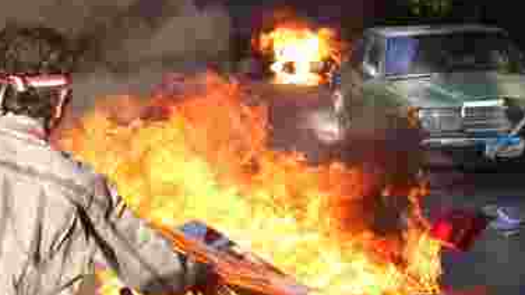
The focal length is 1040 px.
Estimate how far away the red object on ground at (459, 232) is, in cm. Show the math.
Edges: (431, 225), (487, 225)
Actual span ≈ 28.3 cm
Apparent span = 487 − 431 = 56 px
Distance = focal length × actual span ÷ apparent span = 1040 × 28.3 ÷ 56 = 525.6 cm
